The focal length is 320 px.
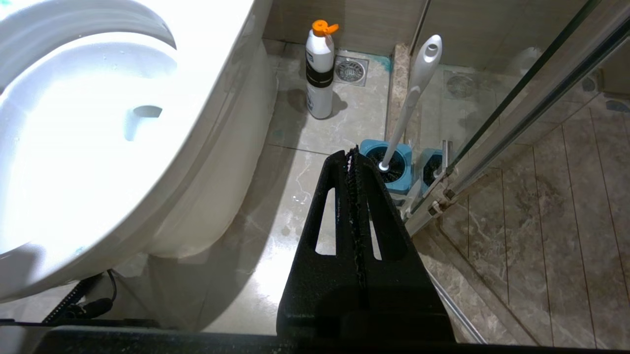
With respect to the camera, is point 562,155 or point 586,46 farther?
point 562,155

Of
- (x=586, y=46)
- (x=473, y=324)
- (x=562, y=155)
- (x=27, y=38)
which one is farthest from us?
(x=562, y=155)

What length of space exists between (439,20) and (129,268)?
0.947 m

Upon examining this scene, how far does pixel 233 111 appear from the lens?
48.9cm

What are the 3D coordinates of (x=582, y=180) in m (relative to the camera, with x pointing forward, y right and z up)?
(0.753, 0.637, -0.006)

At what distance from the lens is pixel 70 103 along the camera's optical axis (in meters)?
0.521

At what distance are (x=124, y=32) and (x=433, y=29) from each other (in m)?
0.693

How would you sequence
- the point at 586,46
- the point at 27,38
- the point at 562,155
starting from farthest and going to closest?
the point at 562,155 → the point at 27,38 → the point at 586,46

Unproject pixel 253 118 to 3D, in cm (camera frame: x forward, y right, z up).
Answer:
(72.1, -14.3, 13.6)

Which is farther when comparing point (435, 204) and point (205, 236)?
point (205, 236)

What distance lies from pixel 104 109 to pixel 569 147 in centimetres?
104.9

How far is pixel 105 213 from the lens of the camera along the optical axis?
0.317 metres

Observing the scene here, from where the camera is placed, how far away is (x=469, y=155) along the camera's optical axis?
1.185 feet

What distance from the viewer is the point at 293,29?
37.41 inches

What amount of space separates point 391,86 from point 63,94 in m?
0.712

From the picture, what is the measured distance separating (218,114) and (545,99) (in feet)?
1.186

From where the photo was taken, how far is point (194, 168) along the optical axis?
1.389 ft

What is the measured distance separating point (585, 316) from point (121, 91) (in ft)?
3.179

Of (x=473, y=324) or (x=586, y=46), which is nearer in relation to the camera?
(x=586, y=46)

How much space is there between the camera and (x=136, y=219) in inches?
13.36

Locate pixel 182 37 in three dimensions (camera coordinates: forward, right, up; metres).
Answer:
(0.412, -0.175, 0.184)

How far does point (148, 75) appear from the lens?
1.797 feet

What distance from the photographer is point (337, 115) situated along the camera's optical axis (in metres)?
0.869
